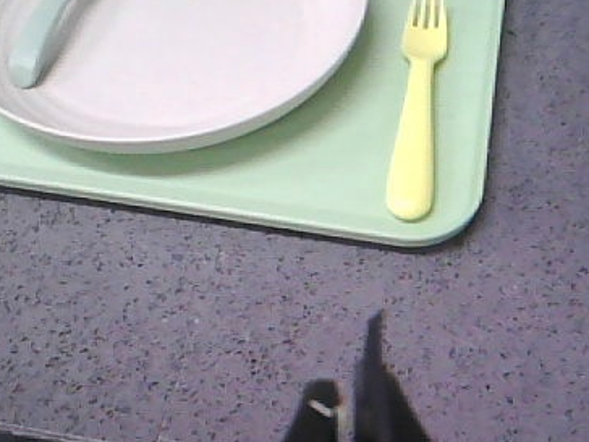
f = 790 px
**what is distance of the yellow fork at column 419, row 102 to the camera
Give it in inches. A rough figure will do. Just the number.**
16

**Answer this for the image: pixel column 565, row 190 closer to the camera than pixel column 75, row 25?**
Yes.

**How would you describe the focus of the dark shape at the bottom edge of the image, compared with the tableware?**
Noticeably more blurred than the tableware.

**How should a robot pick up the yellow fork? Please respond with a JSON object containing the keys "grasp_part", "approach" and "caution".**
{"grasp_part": "handle", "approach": "from above, with the fingers closing across the narrow width of the handle", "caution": "avoid pressing on the tines or disturbing the nearby plate"}

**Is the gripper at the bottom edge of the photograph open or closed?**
This cannot be determined with confidence, as only a small part of the gripper is in view.

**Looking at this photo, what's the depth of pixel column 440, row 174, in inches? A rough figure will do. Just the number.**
15

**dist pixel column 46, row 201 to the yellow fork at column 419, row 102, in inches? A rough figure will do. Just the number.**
7

